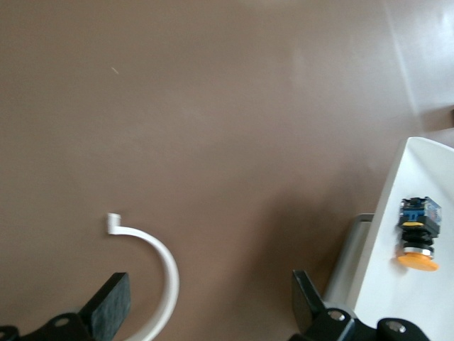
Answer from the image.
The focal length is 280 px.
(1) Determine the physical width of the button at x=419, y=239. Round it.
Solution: 0.05 metres
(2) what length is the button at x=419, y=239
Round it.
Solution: 0.09 metres
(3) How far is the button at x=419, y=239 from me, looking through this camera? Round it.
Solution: 0.34 metres
